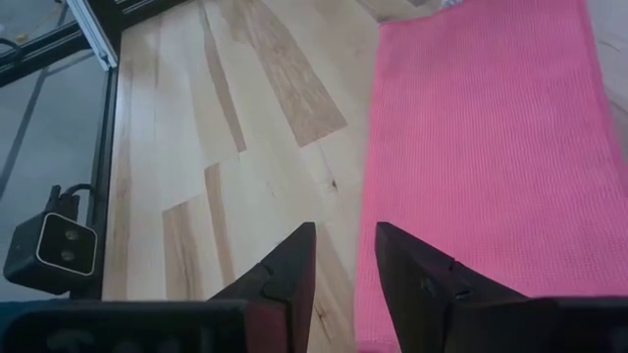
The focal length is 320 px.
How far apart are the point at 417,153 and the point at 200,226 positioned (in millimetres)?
176

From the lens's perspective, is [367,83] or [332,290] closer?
[332,290]

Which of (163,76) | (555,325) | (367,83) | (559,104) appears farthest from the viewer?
(163,76)

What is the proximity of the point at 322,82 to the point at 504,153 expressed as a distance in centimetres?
17.1

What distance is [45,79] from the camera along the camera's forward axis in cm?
48.1

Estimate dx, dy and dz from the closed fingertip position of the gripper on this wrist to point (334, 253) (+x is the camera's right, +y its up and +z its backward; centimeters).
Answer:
(0.2, -3.1, -10.0)

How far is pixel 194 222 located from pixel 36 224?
105mm

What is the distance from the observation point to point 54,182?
334 millimetres

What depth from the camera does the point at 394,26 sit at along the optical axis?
32.8cm

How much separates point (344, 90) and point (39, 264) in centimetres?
26.4

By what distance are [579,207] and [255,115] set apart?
258 mm

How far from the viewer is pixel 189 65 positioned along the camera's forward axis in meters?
0.39

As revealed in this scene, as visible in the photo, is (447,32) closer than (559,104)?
No

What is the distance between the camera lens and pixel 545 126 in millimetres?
220

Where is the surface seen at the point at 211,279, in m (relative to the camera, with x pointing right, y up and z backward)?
(-0.072, -0.071, -0.222)

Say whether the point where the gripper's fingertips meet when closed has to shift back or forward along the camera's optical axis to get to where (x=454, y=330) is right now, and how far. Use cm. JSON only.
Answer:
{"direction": "back", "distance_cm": 5.2}

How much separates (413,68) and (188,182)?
226mm

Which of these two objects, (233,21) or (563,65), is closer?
(563,65)

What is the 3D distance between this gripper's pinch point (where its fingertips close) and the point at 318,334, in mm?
104

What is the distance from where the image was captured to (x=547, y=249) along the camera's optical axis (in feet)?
0.58

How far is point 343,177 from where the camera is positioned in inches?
9.46

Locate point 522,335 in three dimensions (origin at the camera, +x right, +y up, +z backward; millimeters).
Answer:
(27, -21, -41)

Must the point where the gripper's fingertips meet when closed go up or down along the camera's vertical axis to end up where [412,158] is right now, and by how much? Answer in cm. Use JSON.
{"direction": "up", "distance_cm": 3.3}

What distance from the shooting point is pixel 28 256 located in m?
0.21

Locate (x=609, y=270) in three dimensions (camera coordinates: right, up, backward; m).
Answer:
(0.153, -0.048, -0.164)

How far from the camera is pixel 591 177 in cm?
19.3

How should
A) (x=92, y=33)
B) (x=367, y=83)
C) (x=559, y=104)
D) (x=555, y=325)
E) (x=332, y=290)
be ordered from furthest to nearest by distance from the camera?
1. (x=92, y=33)
2. (x=367, y=83)
3. (x=559, y=104)
4. (x=332, y=290)
5. (x=555, y=325)
